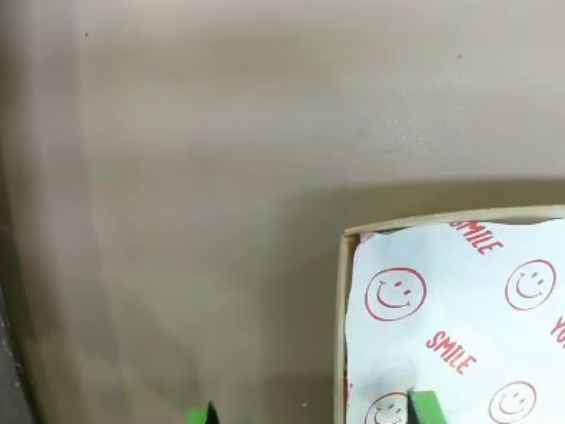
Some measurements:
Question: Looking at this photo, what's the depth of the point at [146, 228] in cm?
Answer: 14.7 cm

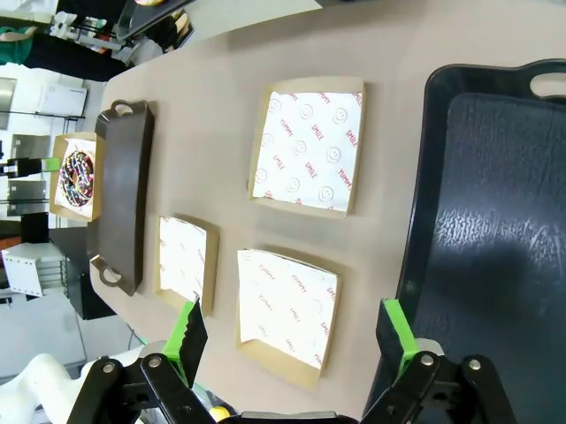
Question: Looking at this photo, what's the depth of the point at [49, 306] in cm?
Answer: 309.5 cm

